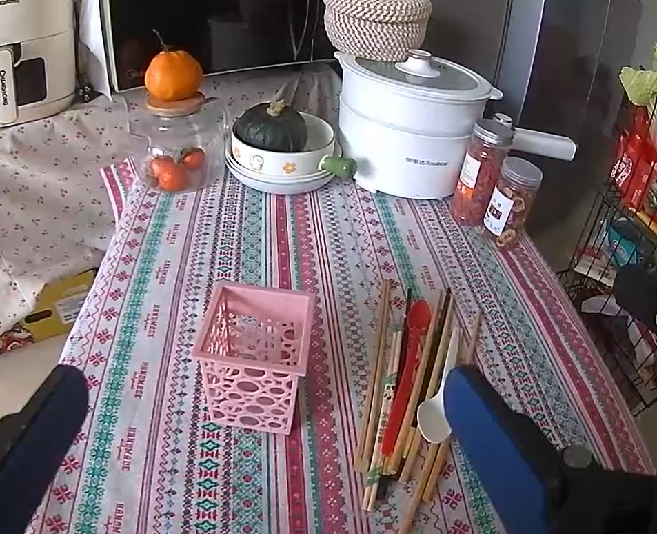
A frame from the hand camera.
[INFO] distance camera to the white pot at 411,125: 0.537 m
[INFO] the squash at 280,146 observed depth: 0.558 m
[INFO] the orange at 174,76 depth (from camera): 0.495 m
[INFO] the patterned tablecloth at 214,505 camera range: 0.279 m
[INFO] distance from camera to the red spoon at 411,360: 0.401 m
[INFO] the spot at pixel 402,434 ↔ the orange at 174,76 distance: 0.500 m
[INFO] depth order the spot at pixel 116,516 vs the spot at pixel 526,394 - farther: the spot at pixel 526,394
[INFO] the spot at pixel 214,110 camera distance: 0.587 m
